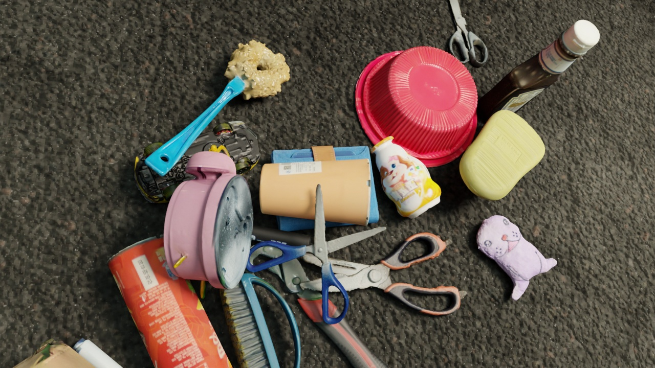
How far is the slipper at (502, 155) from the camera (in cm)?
65.1
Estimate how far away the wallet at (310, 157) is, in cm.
60.4
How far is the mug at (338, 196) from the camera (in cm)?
54.3
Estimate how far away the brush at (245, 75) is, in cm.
57.3
